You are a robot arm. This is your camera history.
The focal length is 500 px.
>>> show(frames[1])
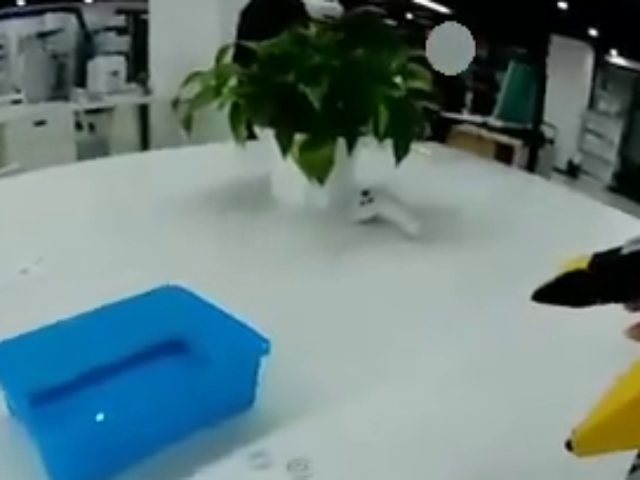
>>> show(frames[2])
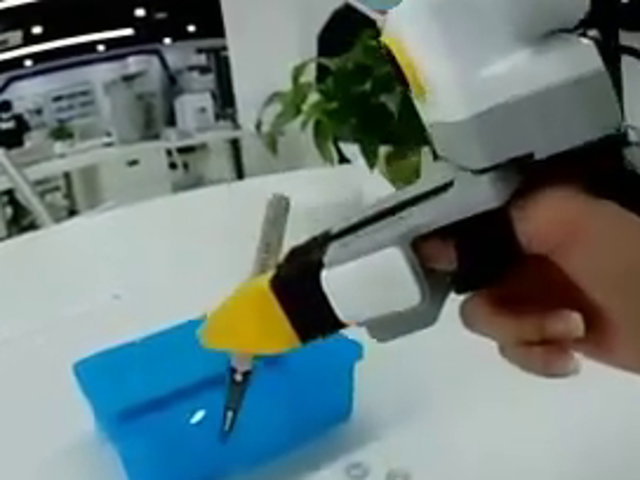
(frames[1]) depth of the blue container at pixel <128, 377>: 14 inches
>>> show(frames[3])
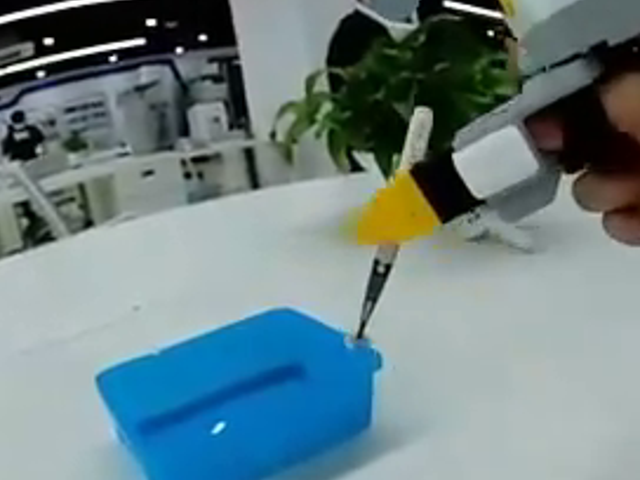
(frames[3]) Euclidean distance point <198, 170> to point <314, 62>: 50 inches
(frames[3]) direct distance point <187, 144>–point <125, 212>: 33 inches
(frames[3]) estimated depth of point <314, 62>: 126 inches
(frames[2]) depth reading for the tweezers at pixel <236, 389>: 8 inches
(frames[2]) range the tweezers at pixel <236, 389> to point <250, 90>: 145 inches
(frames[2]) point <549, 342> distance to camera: 7 inches
